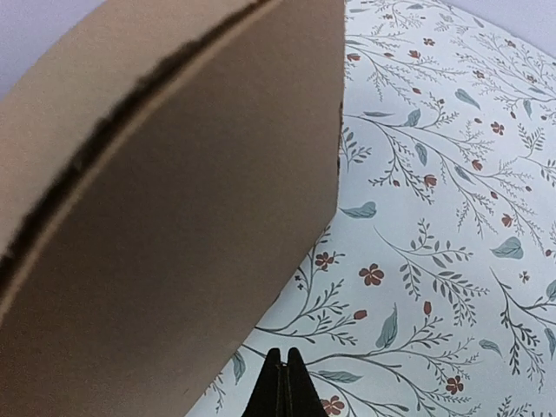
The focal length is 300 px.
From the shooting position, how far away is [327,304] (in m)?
0.195

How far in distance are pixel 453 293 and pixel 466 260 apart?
0.028m

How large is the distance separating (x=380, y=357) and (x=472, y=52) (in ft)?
1.173

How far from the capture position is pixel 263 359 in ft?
0.607

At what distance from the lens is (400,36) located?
302 millimetres

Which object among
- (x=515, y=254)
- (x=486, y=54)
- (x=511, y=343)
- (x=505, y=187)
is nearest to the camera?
(x=511, y=343)

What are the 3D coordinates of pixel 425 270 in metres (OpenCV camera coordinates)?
(0.106, 0.046, 0.194)

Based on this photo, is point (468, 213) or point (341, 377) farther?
point (468, 213)

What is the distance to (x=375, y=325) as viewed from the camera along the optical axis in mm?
184

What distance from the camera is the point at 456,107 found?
0.248 metres

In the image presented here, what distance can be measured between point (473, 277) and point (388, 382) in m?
0.099

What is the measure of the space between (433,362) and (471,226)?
0.356 feet

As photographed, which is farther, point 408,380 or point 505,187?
point 505,187

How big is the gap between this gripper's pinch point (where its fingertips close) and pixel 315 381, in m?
0.106

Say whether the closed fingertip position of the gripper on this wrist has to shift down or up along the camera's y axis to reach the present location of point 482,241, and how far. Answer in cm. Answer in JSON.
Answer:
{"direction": "up", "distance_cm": 2.5}

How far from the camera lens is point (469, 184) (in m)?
0.215

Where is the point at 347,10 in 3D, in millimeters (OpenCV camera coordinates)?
(94, -267, 336)

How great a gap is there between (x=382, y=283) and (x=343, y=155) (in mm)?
110

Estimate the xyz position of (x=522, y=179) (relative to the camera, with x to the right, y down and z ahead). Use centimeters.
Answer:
(22.4, -2.5, 20.8)

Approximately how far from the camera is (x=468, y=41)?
29.0cm

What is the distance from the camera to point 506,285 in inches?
6.97

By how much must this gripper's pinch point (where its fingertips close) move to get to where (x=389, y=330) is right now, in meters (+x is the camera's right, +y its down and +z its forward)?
(0.074, 0.032, 0.088)

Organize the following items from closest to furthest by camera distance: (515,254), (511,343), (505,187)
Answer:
(511,343) < (515,254) < (505,187)

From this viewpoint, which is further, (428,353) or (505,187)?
(505,187)

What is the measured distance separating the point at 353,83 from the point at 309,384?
27.5cm

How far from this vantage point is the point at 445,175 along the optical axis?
0.222 m

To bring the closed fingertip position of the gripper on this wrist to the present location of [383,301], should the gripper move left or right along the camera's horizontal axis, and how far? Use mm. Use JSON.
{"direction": "right", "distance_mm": 71}
